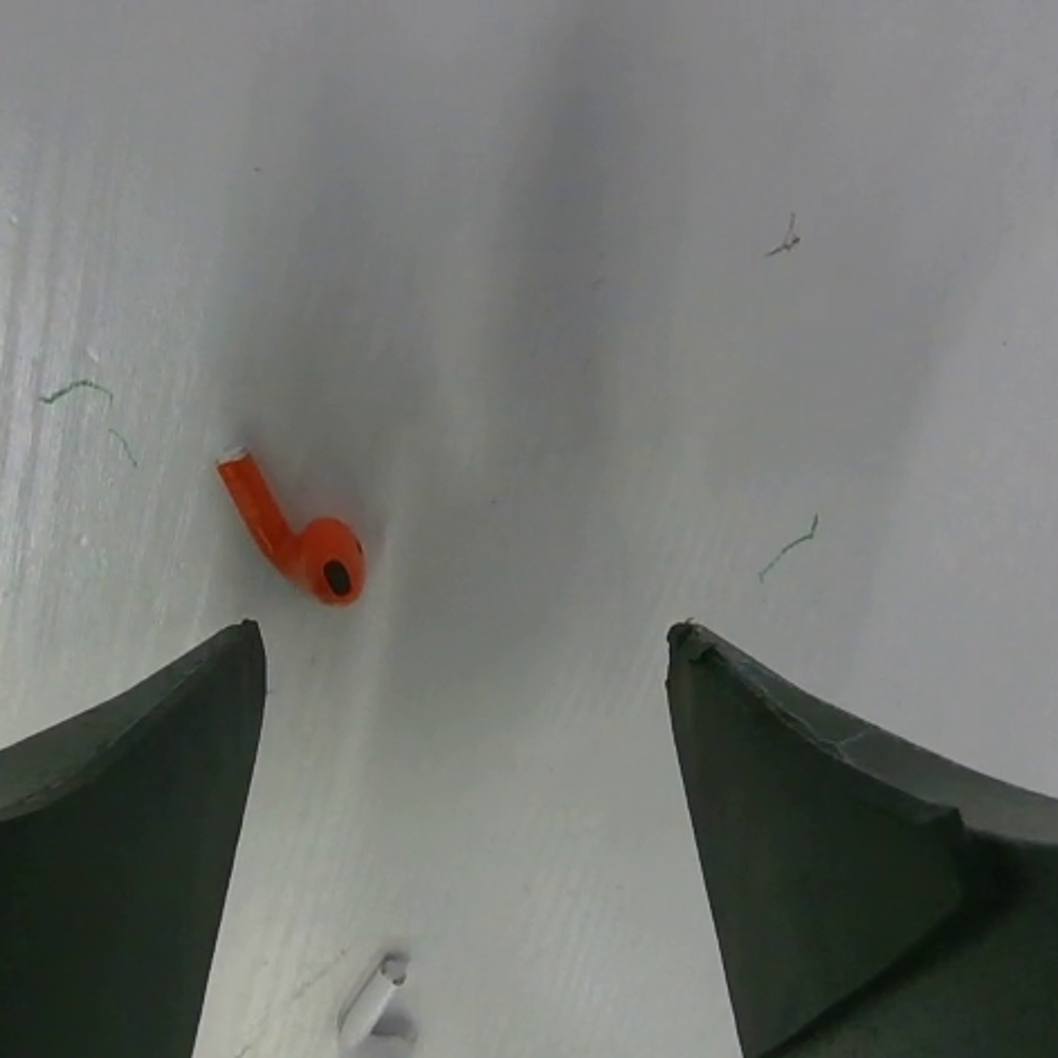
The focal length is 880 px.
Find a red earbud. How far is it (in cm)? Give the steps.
Location: (324, 560)
Edge pixels: (223, 482), (362, 584)
Size in the image = √((362 - 223)² + (584 - 482)²) = 172 px
Physical size ≈ 2.9 cm
Depth = focal length × physical size / size in the image = 880 × 2.9 / 172 = 14.8 cm
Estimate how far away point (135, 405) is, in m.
0.143
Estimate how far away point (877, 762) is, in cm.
8.7
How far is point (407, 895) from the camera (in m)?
0.187
